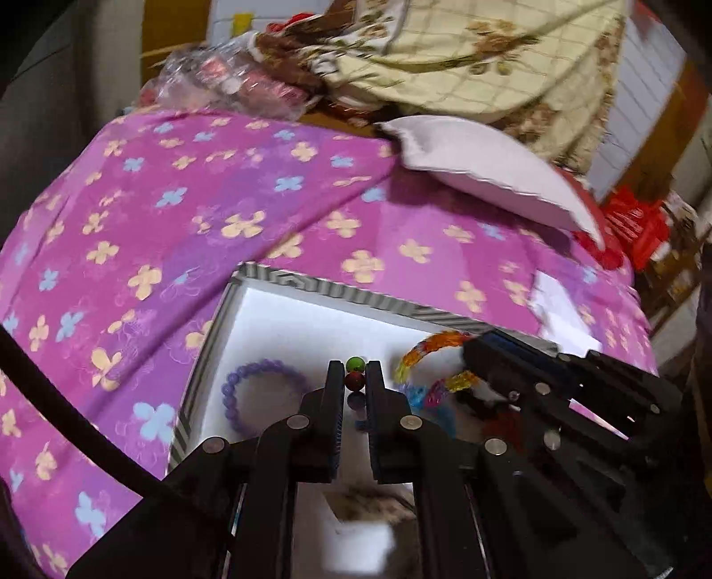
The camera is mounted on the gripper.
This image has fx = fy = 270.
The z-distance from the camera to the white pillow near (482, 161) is 29.9 cm.
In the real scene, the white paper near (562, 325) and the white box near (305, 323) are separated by 32.9 cm, point to point.
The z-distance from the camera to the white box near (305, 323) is 22.6 cm.
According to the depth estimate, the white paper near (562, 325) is 29.3 cm from the camera.
